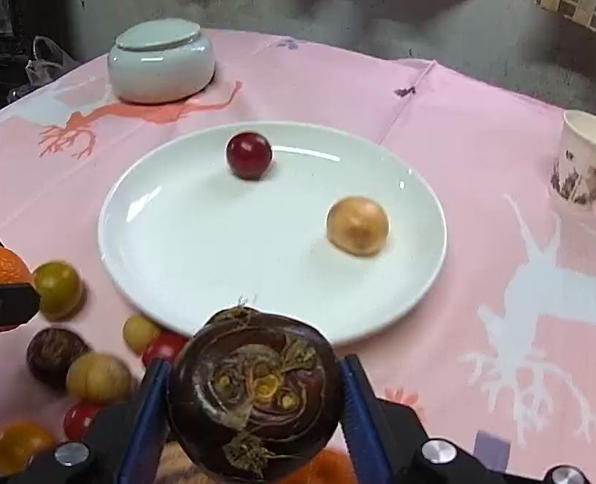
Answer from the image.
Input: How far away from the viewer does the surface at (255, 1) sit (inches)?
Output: It's about 43.0 in away.
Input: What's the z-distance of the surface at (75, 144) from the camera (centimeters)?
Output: I'd say 43.6 cm.
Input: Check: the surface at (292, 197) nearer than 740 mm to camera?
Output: yes
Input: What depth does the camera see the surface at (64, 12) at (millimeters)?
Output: Roughly 1282 mm from the viewpoint.
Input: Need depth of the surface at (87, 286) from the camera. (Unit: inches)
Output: The camera is 11.8 in from the surface at (87, 286).
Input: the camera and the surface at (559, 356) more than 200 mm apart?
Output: yes
